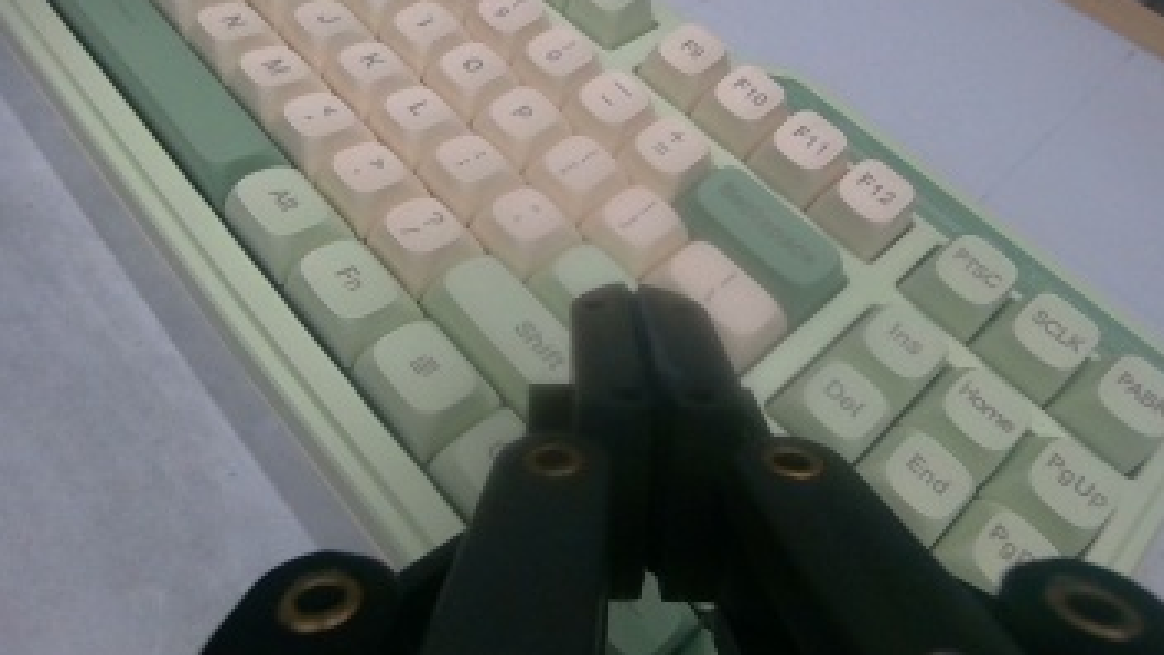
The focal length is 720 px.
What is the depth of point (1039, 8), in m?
0.30
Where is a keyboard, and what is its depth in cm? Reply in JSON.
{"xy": [418, 130], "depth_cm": 15.4}
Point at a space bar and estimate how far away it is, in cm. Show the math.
Location: (216, 143)
Edges: (111, 73), (167, 27)
Apparent span = √((167 − 111)² + (73 − 27)²) = 72 px
Actual span ≈ 1.6 cm
Distance from the camera = focal length × actual span / apparent span = 720 × 1.6 / 72 = 16.0 cm
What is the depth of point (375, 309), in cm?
13.0
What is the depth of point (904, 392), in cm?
13.6
